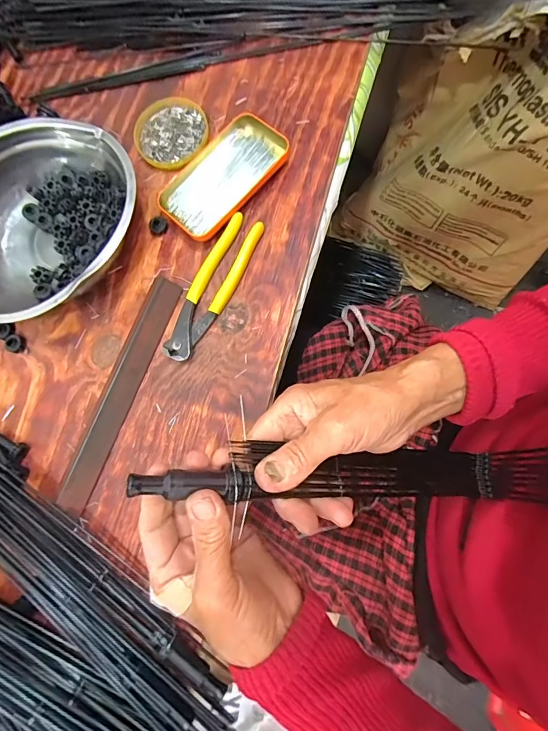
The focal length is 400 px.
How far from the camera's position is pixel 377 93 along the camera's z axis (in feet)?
3.29

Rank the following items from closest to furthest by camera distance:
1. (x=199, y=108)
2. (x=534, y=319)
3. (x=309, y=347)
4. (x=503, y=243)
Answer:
(x=534, y=319) < (x=199, y=108) < (x=309, y=347) < (x=503, y=243)

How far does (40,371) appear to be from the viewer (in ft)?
1.41

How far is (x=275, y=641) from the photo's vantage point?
237 millimetres

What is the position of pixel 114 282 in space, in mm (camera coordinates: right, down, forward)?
(-175, -90, 441)

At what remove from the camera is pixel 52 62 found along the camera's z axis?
509 millimetres

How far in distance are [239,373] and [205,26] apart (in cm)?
42.7

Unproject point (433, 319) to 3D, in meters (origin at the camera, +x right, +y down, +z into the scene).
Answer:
(0.472, -0.135, 1.192)

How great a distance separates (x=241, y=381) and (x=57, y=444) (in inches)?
7.87

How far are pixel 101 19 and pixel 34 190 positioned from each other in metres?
0.25

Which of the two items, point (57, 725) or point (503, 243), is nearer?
point (57, 725)

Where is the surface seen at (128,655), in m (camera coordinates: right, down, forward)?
(-0.123, 0.243, 0.339)

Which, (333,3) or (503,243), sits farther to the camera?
(503,243)

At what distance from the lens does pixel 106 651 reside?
0.34 m

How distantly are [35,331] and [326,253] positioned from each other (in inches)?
31.51

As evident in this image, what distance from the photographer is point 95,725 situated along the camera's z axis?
1.072 feet

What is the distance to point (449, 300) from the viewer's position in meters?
1.16

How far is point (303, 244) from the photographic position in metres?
0.42

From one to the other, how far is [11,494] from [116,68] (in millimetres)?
514

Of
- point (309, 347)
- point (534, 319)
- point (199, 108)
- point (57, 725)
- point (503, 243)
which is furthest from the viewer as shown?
point (503, 243)

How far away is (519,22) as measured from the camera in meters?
0.54

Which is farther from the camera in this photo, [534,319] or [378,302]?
[378,302]

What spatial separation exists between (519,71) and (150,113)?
2.194ft
